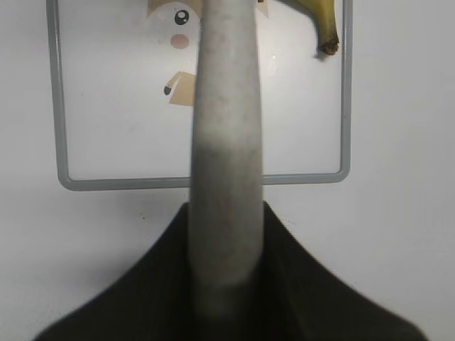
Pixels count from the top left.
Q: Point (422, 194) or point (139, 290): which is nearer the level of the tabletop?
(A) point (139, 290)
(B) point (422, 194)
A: (B)
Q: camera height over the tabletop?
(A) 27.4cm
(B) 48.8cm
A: (A)
